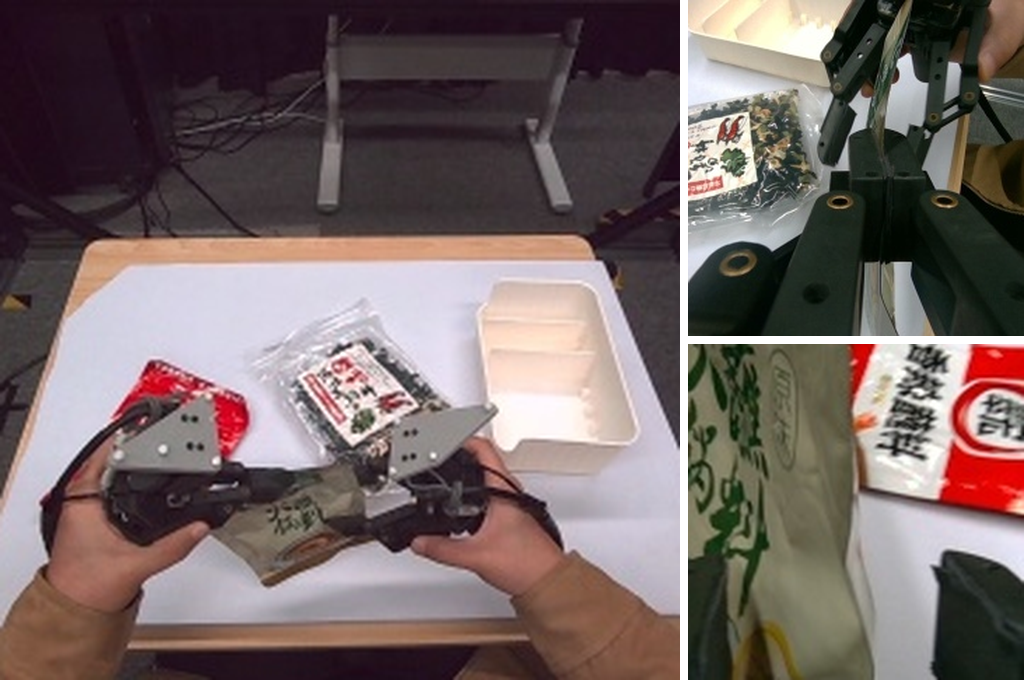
[request] Can you tell how far the red sachet at column 1001, row 426 is from the camera?
[a] 33.0 centimeters
[b] 15.6 centimeters
[c] 7.3 centimeters
[d] 3.5 centimeters
[reply] a
[request] Say the depth of the spot at pixel column 830, row 660.
[a] 16.9 centimeters
[b] 9.4 centimeters
[reply] b
[request] what is distance of the spot at pixel column 920, row 445 to the camera
[a] 31.5 centimeters
[b] 61.0 centimeters
[reply] a
[request] distance from camera to the spot at pixel column 1004, row 547?
[a] 16.7 centimeters
[b] 27.9 centimeters
[reply] b
[request] How far off is the spot at pixel column 909, row 555 from whoever took this picture?
[a] 27.2 centimeters
[b] 12.7 centimeters
[c] 6.0 centimeters
[d] 2.8 centimeters
[reply] a
